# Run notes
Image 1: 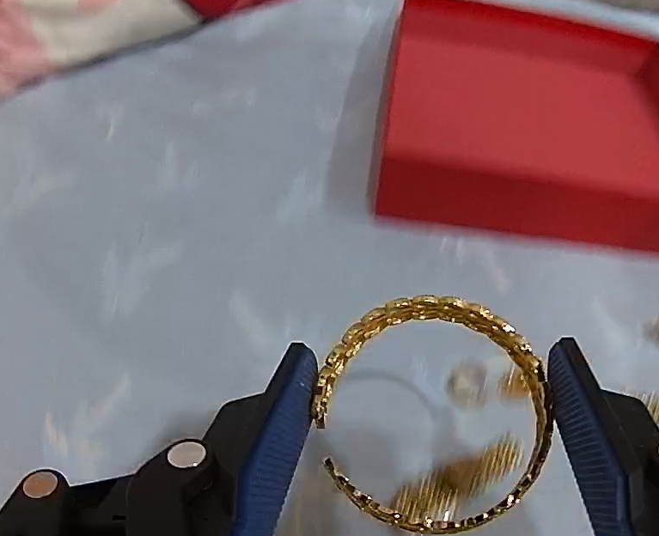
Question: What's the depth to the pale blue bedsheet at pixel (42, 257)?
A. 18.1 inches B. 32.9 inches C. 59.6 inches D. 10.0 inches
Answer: D. 10.0 inches

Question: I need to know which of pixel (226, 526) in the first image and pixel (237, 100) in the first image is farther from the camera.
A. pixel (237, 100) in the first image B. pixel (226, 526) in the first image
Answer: A. pixel (237, 100) in the first image

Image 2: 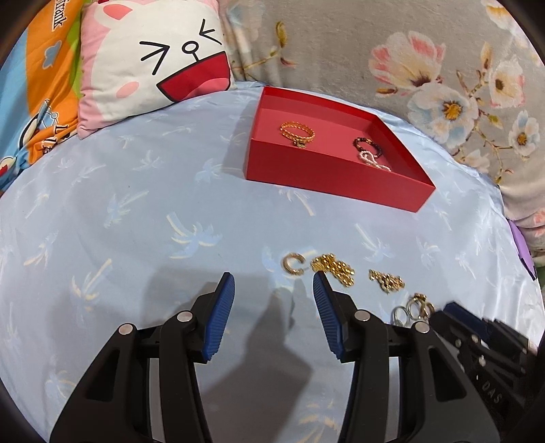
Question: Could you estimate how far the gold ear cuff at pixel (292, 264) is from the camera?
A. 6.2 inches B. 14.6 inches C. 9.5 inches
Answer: A. 6.2 inches

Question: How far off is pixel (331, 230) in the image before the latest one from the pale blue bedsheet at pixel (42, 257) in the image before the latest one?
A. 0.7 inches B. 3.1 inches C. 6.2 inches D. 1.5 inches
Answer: C. 6.2 inches

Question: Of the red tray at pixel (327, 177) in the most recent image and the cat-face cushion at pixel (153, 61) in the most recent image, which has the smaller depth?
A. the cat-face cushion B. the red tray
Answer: B. the red tray

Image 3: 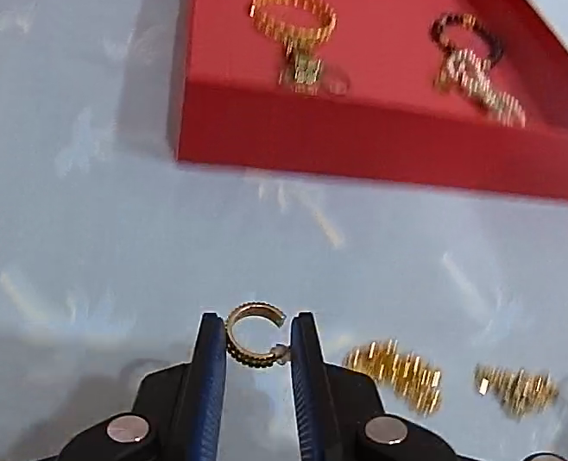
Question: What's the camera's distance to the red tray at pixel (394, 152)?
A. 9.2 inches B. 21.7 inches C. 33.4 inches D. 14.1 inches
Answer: A. 9.2 inches

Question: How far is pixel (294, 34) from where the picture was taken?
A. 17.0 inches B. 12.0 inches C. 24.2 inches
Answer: B. 12.0 inches

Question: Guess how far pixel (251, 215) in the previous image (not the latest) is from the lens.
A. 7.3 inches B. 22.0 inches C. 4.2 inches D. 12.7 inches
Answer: A. 7.3 inches

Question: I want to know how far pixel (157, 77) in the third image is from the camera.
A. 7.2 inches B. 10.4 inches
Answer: B. 10.4 inches

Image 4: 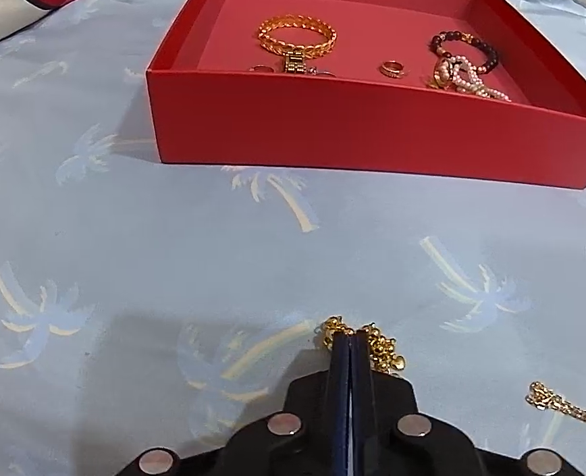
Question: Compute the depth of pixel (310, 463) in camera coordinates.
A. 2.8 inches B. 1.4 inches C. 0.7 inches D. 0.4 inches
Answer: A. 2.8 inches

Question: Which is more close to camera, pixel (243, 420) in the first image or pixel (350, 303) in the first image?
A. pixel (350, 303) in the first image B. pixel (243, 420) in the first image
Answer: B. pixel (243, 420) in the first image

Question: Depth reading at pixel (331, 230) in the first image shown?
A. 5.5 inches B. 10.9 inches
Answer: B. 10.9 inches

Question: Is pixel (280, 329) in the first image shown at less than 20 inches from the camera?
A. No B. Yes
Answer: B. Yes

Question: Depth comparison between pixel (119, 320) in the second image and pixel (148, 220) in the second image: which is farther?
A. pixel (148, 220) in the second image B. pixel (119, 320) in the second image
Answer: A. pixel (148, 220) in the second image

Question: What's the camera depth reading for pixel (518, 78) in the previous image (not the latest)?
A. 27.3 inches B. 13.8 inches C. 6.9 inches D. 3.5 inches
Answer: B. 13.8 inches

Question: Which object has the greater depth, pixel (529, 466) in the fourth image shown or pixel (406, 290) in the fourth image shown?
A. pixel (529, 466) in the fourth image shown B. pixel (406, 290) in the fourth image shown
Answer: B. pixel (406, 290) in the fourth image shown

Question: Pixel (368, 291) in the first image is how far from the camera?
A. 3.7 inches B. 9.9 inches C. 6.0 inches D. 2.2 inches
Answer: B. 9.9 inches

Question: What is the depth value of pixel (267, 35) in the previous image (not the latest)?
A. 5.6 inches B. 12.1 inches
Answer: B. 12.1 inches

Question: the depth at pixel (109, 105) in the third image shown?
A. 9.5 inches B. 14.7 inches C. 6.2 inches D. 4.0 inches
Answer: A. 9.5 inches

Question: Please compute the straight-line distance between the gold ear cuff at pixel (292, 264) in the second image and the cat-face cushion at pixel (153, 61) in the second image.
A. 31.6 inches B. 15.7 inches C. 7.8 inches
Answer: B. 15.7 inches

